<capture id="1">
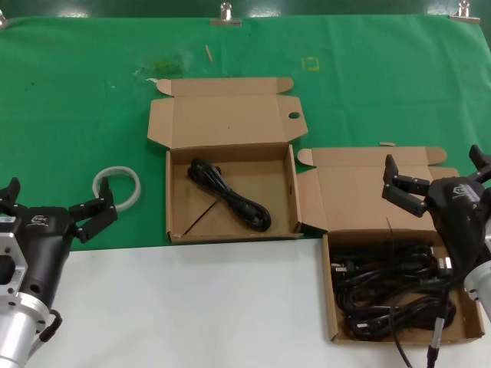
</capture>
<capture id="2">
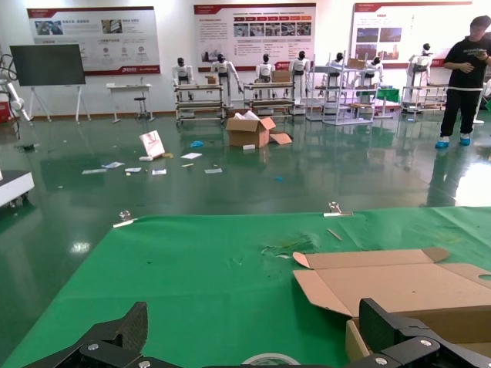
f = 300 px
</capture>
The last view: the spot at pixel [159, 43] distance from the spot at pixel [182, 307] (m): 5.9
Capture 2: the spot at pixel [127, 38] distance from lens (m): 5.4
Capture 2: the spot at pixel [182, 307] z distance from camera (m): 0.5
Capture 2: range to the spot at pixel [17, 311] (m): 1.4
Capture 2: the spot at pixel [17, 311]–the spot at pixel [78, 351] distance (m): 1.7
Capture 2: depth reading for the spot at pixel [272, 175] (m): 3.3
